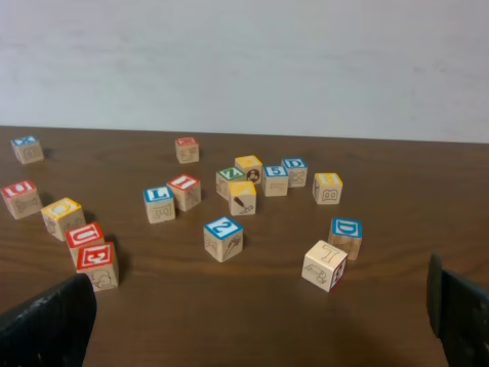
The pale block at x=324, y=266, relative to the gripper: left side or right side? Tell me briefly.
My answer: right.
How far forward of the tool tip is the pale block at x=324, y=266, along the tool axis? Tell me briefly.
0.173 metres.
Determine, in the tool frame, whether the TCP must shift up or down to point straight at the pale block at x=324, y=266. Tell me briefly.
Move down.
